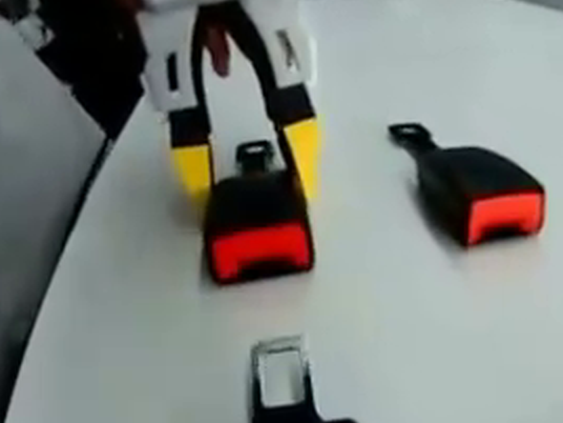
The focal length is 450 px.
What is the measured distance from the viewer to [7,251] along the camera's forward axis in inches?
9.71

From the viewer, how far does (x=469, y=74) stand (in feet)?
1.54

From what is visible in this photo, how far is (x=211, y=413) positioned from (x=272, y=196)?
10.9cm

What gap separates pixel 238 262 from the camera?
0.666ft

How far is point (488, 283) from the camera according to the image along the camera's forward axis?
18.5 cm

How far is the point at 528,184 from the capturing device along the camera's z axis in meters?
0.20

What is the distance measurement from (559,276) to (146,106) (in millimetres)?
490

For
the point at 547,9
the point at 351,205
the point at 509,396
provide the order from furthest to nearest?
the point at 547,9 > the point at 351,205 > the point at 509,396

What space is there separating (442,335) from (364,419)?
5.0cm

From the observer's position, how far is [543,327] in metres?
0.16

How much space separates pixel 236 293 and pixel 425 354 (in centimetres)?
9.2

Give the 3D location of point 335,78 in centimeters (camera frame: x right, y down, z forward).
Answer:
(6.0, -15.5, 49.5)

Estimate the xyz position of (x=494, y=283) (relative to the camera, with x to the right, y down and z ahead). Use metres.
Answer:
(0.098, 0.029, 0.185)

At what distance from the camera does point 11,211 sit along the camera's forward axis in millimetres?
268

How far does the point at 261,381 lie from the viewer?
0.15 metres

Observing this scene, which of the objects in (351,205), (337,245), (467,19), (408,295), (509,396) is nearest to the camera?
(509,396)

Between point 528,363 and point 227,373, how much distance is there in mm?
120

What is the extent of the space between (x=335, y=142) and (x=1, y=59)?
30.3 centimetres

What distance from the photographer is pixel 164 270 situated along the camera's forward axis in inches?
9.03

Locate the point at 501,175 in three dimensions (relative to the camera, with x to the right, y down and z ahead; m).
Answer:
(0.110, -0.022, 0.205)

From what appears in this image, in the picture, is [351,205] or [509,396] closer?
[509,396]

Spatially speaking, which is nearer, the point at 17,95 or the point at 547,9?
the point at 17,95

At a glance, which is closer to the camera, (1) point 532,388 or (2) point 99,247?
(1) point 532,388
